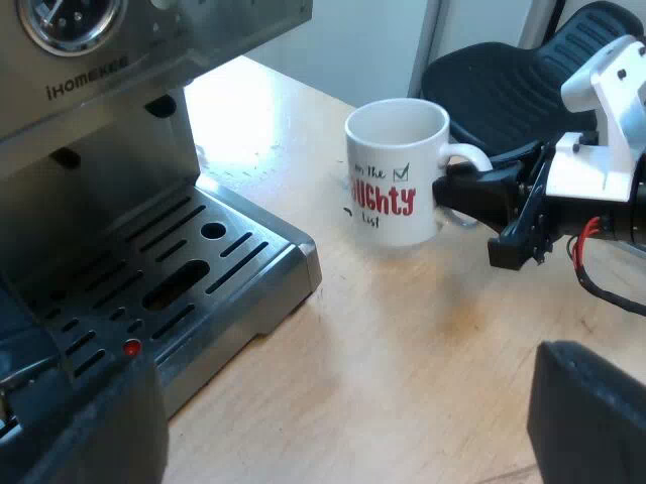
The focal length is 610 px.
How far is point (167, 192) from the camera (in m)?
0.49
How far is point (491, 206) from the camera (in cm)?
43.1
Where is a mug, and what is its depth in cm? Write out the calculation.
Pixel: (395, 171)
Edges: (349, 177), (491, 164)
Span in pixels = √((491 - 349)² + (177 - 164)²) = 143 px
Physical span ≈ 10.8 cm
Depth = focal length × physical span / span in pixels = 610 × 10.8 / 143 = 46.1 cm
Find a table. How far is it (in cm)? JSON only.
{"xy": [404, 353], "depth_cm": 46.9}
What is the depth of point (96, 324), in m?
0.39
